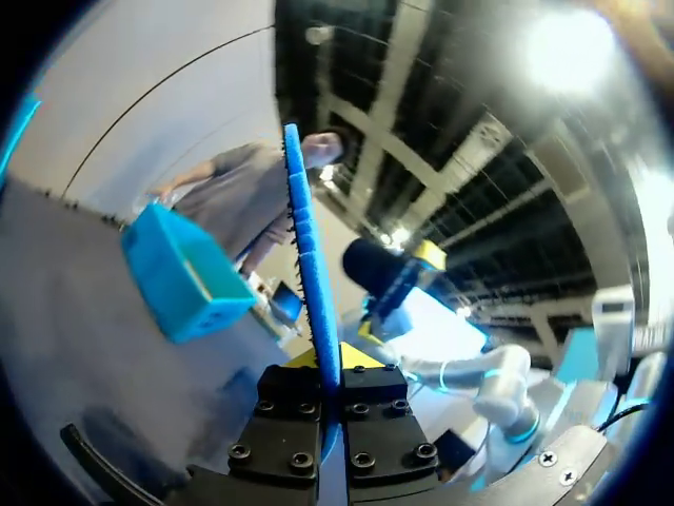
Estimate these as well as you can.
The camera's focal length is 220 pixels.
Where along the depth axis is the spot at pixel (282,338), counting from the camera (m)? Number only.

1.64

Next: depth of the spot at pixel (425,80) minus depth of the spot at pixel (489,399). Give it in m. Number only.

2.06

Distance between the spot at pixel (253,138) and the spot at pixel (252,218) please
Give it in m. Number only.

1.55

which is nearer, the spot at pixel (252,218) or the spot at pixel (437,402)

spot at pixel (252,218)

